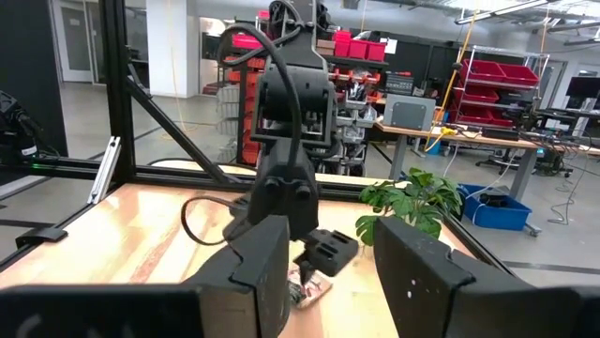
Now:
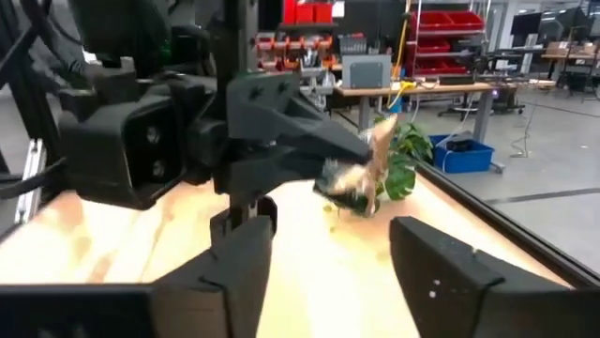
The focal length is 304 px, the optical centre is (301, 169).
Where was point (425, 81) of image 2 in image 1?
[467, 129]
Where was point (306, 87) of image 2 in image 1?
[347, 118]
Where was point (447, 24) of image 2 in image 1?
[499, 76]
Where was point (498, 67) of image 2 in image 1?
[548, 125]
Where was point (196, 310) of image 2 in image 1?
on the gripper
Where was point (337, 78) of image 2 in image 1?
[378, 113]
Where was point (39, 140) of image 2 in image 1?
[118, 137]
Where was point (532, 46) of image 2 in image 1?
[589, 110]
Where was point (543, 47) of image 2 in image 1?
[599, 113]
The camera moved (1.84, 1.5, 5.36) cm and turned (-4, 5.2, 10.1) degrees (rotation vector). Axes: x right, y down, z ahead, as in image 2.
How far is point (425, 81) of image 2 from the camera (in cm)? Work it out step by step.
Same point in image 1: (467, 129)
Lens distortion: small
Without the rotation = (467, 129) rotated by (4, -5.2, -10.1) degrees = (424, 84)
Disparity in y = 84 - 81 = 3 px, too small to triangulate
Depth ≈ 247.1 cm
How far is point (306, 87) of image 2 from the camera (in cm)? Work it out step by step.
Same point in image 1: (347, 118)
Lens distortion: small
Without the rotation = (347, 118) rotated by (4, -5.2, -10.1) degrees = (308, 92)
Disparity in y = 92 - 87 = 5 px, too small to triangulate
Depth ≈ 215.1 cm
